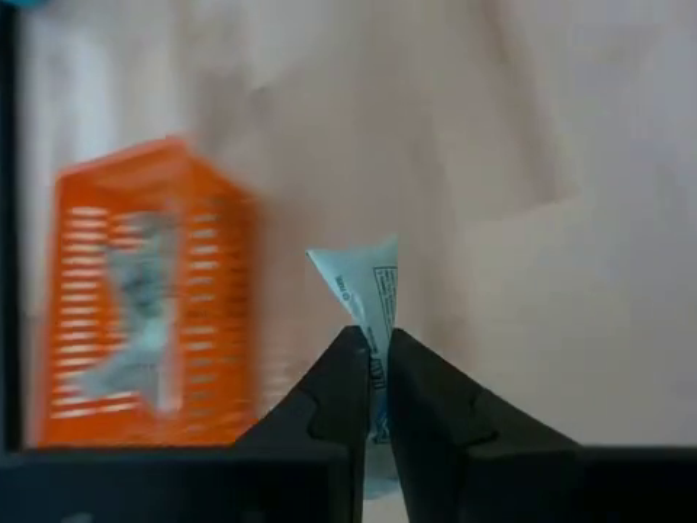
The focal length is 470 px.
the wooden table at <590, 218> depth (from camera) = 162 millimeters
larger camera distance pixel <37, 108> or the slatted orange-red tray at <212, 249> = pixel <37, 108>
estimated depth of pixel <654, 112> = 156 millimeters
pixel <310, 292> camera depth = 222 millimeters
